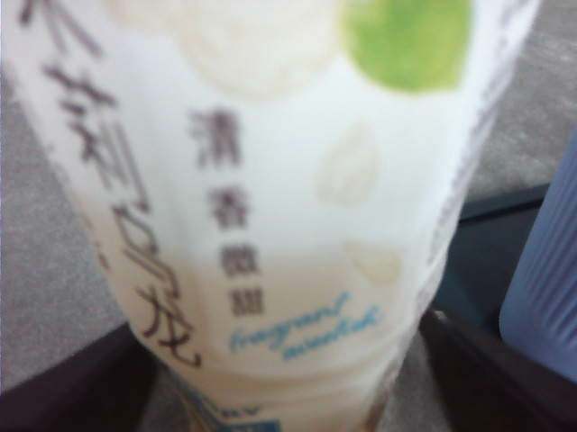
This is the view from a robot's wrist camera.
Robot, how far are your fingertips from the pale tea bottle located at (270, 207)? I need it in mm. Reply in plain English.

The separation between the fingertips and the pale tea bottle located at (270, 207) measures 85 millimeters.

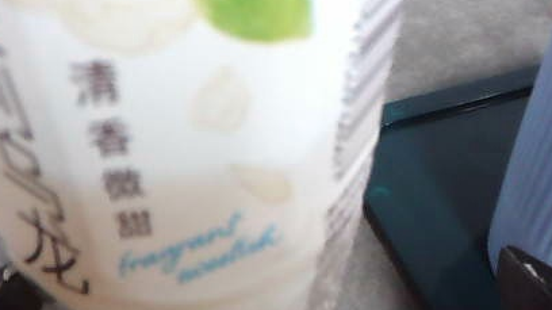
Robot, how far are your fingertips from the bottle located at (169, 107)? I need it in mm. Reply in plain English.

The separation between the fingertips and the bottle located at (169, 107) measures 71 millimeters.

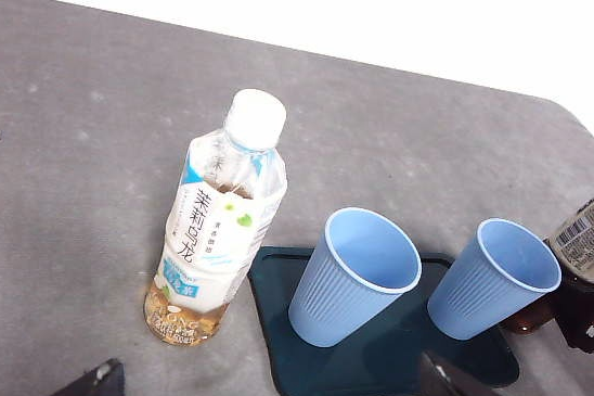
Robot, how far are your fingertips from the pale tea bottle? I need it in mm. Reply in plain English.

The separation between the fingertips and the pale tea bottle measures 178 millimeters.

